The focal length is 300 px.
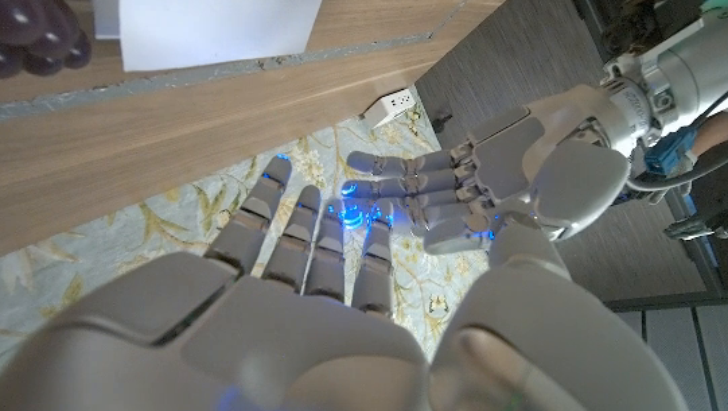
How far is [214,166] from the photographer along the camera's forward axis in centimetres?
47.9

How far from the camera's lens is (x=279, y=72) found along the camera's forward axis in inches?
13.47

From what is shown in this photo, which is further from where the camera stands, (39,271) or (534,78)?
(534,78)

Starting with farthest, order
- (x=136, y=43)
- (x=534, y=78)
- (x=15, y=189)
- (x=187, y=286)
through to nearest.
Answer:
(x=534, y=78) → (x=15, y=189) → (x=136, y=43) → (x=187, y=286)

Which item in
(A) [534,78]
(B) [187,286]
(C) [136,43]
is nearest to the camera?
(B) [187,286]

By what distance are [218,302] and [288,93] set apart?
388 mm

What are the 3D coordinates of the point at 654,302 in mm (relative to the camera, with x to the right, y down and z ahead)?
(1547, 481, 1625)

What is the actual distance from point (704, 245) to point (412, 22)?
6.249 ft

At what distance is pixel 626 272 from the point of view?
1690 mm

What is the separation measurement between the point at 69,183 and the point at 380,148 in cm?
62.6

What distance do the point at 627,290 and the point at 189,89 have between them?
2256 mm

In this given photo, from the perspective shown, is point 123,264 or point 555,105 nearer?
point 555,105

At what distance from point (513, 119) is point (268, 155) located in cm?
45.5

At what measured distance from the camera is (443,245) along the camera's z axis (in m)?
0.228

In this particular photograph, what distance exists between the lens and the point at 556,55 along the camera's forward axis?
155.0cm

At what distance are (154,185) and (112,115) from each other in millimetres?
189

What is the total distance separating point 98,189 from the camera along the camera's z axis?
32.8cm

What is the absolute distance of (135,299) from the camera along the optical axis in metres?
0.058

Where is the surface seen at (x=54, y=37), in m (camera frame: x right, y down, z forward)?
(-0.118, -0.059, 0.115)

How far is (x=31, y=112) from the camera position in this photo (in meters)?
0.194

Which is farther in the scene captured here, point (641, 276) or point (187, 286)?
point (641, 276)

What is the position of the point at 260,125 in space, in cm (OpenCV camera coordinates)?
(-15.5, -10.8, 45.0)

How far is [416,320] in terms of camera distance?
2.368ft
